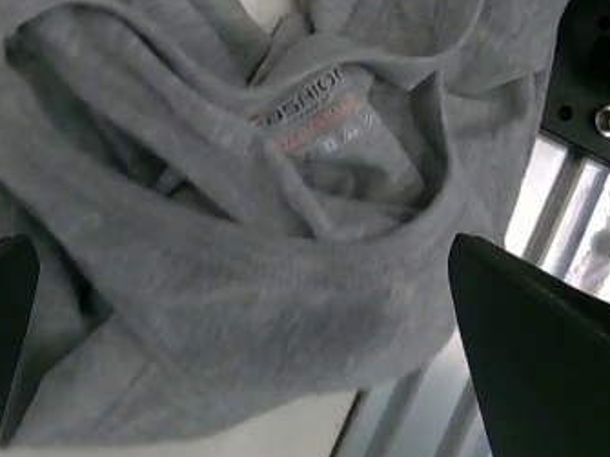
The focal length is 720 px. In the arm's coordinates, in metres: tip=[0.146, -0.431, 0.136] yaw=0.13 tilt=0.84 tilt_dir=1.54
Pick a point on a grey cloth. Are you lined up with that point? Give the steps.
Grey cloth: at (241, 199)
Where the gripper would land if lowered straight down: (203, 211)
Gap right in the picture: about 0.012 m
Gap up in the picture: about 0.004 m
Picture right, in the arm's axes = (cos(yaw), sin(yaw)) = (cos(0.13), sin(0.13)) = (0.992, 0.130)
Picture up, in the arm's axes = (-sin(yaw), cos(yaw)) = (-0.130, 0.992)
Move = gap right * picture right + gap up * picture up = 0.012 * (0.992, 0.130) + 0.004 * (-0.130, 0.992) = (0.011, 0.006) m
New position = tip + move = (0.146, -0.431) + (0.011, 0.006) = (0.157, -0.425) m
Length of the move = sqrt(0.011^2 + 0.006^2) = 0.013 m
Lined up (within 0.02 m)? 0.013 < 0.02, so yes
